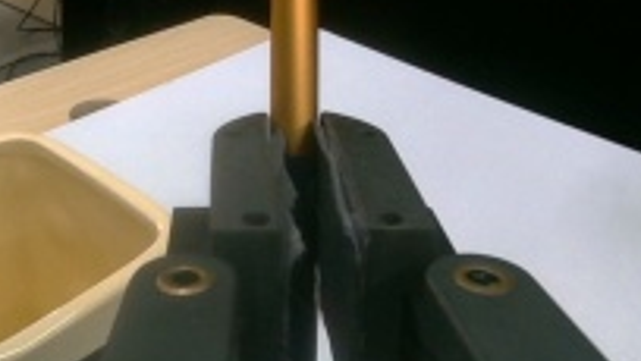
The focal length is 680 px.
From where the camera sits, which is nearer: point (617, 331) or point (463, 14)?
point (617, 331)

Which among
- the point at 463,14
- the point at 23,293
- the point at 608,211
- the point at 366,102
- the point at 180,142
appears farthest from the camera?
the point at 463,14

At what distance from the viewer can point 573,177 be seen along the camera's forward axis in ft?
1.668

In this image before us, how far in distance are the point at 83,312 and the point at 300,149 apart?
9.6 cm

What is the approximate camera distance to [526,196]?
0.473 m

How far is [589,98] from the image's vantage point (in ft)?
3.635

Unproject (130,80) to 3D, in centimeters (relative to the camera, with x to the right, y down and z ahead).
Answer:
(-15.4, -8.1, 53.2)

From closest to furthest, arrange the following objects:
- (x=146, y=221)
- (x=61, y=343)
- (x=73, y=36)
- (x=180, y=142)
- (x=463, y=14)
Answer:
(x=61, y=343) < (x=146, y=221) < (x=180, y=142) < (x=463, y=14) < (x=73, y=36)

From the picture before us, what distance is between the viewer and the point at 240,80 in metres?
0.527

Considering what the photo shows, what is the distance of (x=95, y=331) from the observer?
166mm

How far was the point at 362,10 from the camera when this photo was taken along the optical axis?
4.015ft

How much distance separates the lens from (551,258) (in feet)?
1.369

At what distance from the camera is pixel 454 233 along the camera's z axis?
417mm

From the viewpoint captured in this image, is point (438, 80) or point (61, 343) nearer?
point (61, 343)

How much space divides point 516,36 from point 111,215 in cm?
101.9

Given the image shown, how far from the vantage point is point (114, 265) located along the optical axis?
21.5 centimetres

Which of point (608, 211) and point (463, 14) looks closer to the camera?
point (608, 211)

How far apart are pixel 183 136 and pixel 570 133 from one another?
31.2cm

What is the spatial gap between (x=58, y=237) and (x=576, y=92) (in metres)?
1.021

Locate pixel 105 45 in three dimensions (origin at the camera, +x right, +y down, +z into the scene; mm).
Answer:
(-485, -304, 1469)

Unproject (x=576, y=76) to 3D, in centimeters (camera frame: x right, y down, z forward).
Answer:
(39.1, -16.3, 110.2)

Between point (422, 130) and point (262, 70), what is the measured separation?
136 mm
